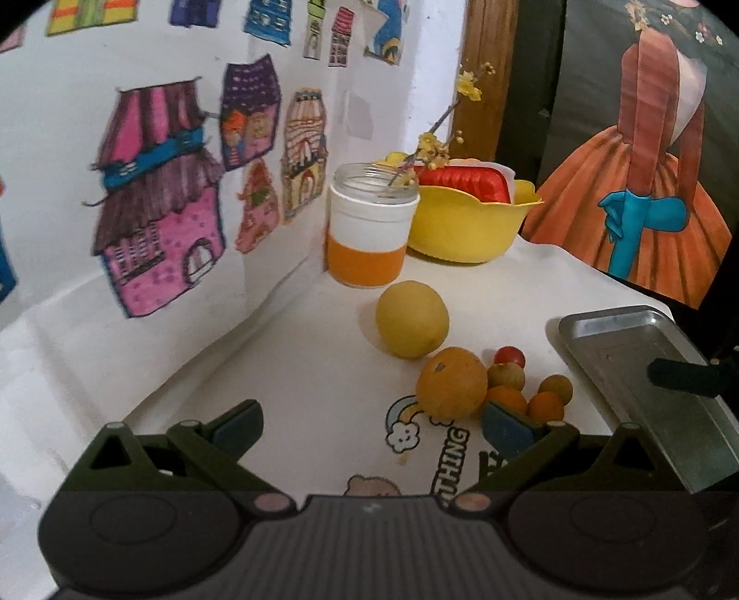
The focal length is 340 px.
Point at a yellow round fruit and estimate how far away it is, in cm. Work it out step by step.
Position in the image: (411, 320)
Edge pixels: (379, 335), (444, 303)
Apparent span = sqrt((444 - 379)**2 + (335 - 303)**2) = 72 px
Physical span ~ 5.2 cm
Distance from the camera = focal length * physical span / apparent span = 340 * 5.2 / 72 = 24.6 cm
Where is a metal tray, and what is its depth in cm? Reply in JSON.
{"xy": [633, 365], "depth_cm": 27.3}
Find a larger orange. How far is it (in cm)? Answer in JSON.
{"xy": [451, 383], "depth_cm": 19.8}
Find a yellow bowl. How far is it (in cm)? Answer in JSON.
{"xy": [467, 226], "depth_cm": 33.5}
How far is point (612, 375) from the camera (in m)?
0.261
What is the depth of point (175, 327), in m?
0.163
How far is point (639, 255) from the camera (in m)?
0.623
